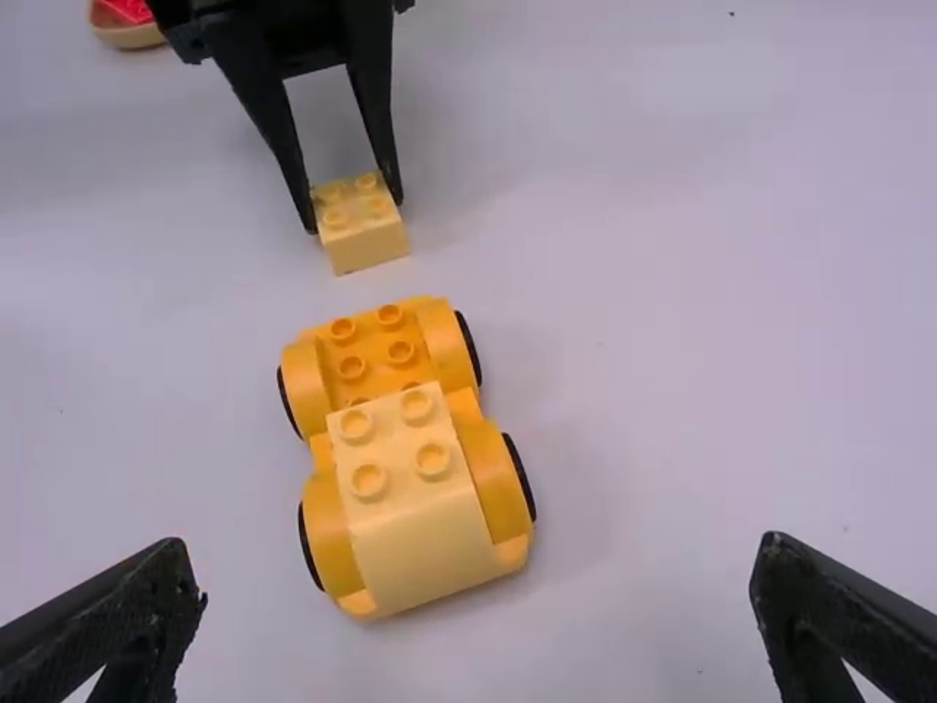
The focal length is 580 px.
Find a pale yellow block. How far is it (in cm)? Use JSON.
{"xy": [417, 506], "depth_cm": 13.6}
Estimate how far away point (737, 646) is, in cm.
14.6
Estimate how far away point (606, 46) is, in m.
0.315
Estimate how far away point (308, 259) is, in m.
0.241
